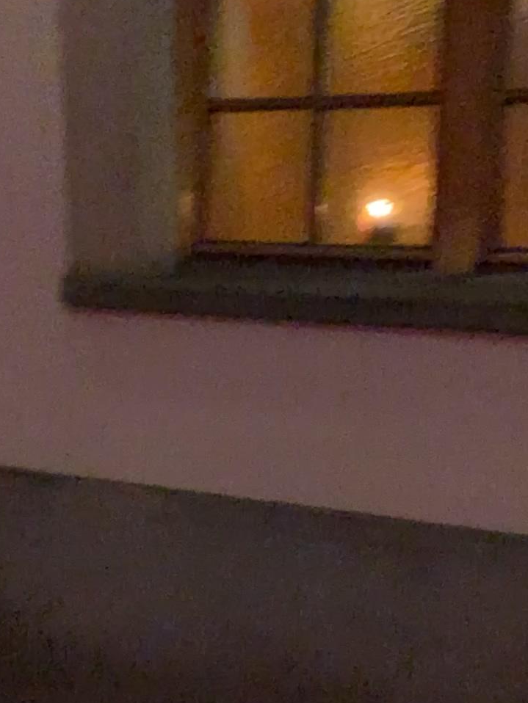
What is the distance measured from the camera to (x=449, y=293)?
2389mm

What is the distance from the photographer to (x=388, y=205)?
260 cm

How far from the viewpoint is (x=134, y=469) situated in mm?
2704

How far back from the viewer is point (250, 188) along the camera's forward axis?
8.92 ft

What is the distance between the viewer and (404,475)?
2415 mm

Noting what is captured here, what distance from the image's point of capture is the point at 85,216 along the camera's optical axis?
2.68 meters

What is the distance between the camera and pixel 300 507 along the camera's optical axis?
2.52 meters

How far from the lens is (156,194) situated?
271 cm

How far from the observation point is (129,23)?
2.66 metres

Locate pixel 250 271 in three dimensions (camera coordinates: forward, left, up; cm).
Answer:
(263, 3, 18)
